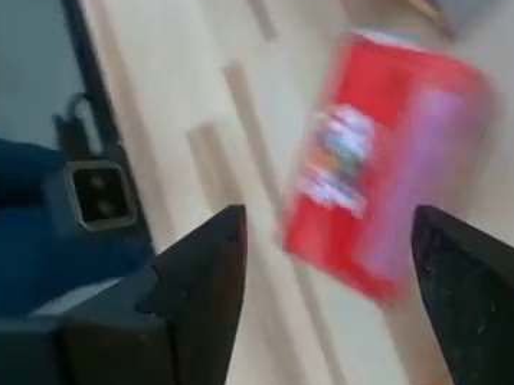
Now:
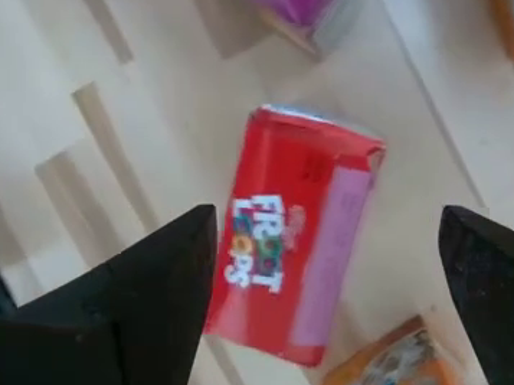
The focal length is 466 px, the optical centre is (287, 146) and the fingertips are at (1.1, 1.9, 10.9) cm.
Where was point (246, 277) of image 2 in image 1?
[329, 194]
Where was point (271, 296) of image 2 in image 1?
[351, 219]
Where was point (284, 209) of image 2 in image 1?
[366, 127]
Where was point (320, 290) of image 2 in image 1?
[398, 217]
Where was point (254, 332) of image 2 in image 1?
[330, 253]
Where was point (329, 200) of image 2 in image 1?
[412, 120]
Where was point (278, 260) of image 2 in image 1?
[359, 180]
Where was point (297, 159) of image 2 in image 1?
[381, 75]
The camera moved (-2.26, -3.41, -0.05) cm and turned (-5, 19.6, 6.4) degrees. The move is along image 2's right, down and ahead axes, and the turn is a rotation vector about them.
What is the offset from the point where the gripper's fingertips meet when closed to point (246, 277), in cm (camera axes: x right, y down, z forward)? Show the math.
Match in image 1: (329, 194)
Lens distortion: small
Without the rotation = (329, 194) rotated by (5, -19.6, -6.4) degrees = (170, 158)
Shift in y = 158 - 277 = -119 px
Pixels from centre = 158 - 146 = 12 px
Depth = (focal length × move down - pixels from centre × move ahead) / shift = (466 × (-3.41) - 12 × (-0.05)) / (-119) = (-1589.06 - (-0.6)) / (-119) = -1588.46 / (-119) = 13.3 cm
Right of the camera = (x - centre x) × depth / focal length = (246 - 287) × 13.3 / 466 = -1.2 cm
Down from the camera = (y - centre y) × depth / focal length = (277 - 146) × 13.3 / 466 = 3.7 cm
Offset = (right, down, depth) - fingertips = (-1.2, 3.7, 13.3) - (1.1, 1.9, 10.9) = (-2.3, 1.8, 2.4) cm
Would the fingertips close on that exact spot? no
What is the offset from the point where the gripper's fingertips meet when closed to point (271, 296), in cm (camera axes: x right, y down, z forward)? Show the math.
Match in image 1: (351, 219)
Lens distortion: small
Without the rotation = (351, 219) rotated by (5, -19.6, -6.4) degrees = (196, 179)
Shift in y = 179 - 296 = -117 px
Pixels from centre = 179 - 146 = 33 px
Depth = (focal length × move down - pixels from centre × move ahead) / shift = (466 × (-3.41) - 33 × (-0.05)) / (-117) = (-1589.06 - (-1.65)) / (-117) = -1587.41 / (-117) = 13.6 cm
Right of the camera = (x - centre x) × depth / focal length = (271 - 287) × 13.6 / 466 = -0.5 cm
Down from the camera = (y - centre y) × depth / focal length = (296 - 146) × 13.6 / 466 = 4.4 cm
Offset = (right, down, depth) - fingertips = (-0.5, 4.4, 13.6) - (1.1, 1.9, 10.9) = (-1.6, 2.5, 2.7) cm
Would the fingertips close on that exact spot? no
